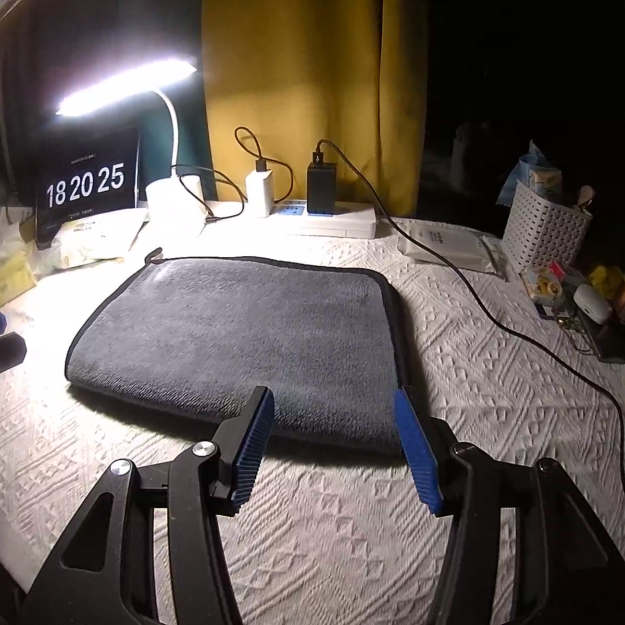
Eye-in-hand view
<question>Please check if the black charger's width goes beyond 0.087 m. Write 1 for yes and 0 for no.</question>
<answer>0</answer>
